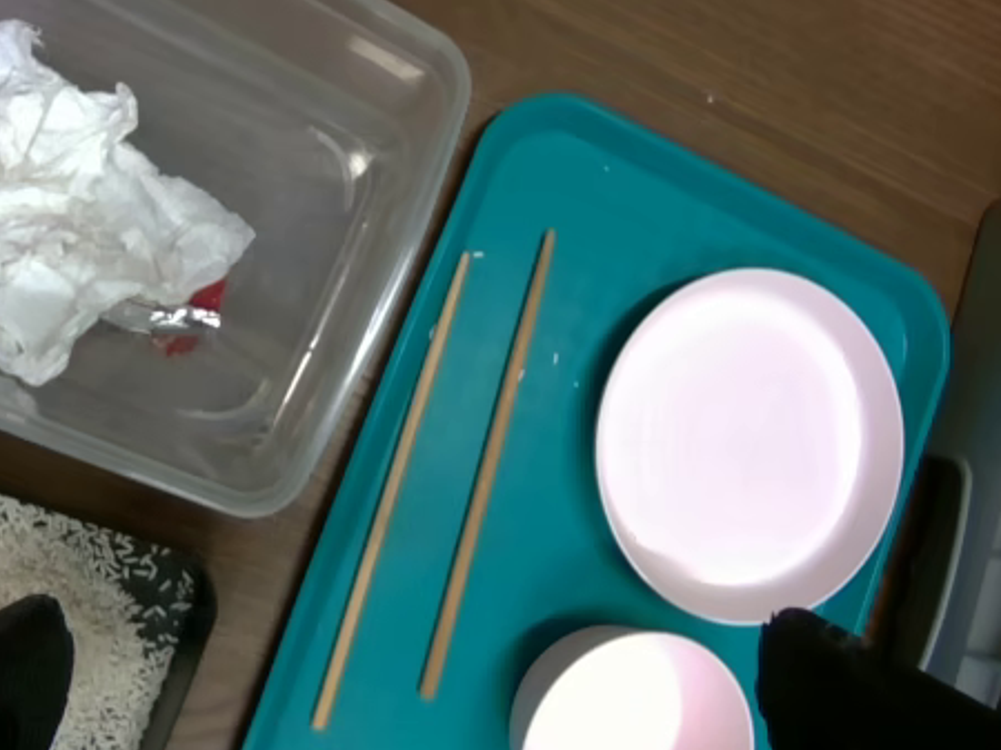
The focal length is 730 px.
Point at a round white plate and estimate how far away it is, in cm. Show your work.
Position in the image: (750, 443)
Opposite edges: (749, 270), (749, 622)
Span in pixels = 622 - 270 = 352 px
Actual span ~ 18.6 cm
Distance from the camera = focal length * actual span / span in pixels = 730 * 18.6 / 352 = 38.6 cm
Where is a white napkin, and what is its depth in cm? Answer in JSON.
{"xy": [43, 230], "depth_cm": 26.8}
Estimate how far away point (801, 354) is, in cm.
40.2
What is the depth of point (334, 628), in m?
0.344
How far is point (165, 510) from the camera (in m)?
0.333
